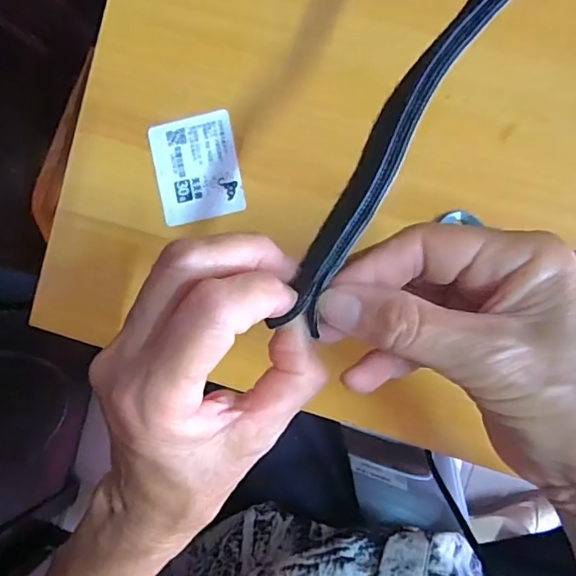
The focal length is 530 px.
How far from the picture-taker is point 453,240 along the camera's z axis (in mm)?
193

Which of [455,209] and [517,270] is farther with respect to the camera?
[455,209]

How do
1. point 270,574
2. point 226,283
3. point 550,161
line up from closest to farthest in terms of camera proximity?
point 226,283, point 270,574, point 550,161

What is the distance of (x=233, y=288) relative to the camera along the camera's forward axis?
0.163 metres

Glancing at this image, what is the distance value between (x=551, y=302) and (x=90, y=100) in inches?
11.15

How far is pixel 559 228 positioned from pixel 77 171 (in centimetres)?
28.5

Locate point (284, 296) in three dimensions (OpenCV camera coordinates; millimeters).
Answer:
(-1, 4, 181)

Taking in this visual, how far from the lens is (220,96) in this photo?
0.327m

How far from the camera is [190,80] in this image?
329mm

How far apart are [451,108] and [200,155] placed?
146mm

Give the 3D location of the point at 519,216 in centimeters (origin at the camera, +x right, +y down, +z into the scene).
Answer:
(12.9, -3.8, 30.8)

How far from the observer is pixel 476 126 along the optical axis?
31.3 centimetres

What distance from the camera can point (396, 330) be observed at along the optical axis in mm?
175

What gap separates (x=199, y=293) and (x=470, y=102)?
0.228 meters

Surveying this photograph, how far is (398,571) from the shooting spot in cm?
28.8

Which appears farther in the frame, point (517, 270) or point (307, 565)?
point (307, 565)

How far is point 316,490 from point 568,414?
30.2 centimetres

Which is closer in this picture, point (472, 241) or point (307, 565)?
point (472, 241)

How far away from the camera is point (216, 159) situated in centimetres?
32.6

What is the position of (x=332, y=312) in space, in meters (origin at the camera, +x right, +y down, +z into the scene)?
(0.016, 0.010, 0.189)

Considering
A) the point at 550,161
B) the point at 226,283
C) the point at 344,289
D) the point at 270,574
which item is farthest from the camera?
the point at 550,161

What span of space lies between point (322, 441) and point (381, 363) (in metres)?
0.252

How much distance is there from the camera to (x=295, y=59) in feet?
1.059
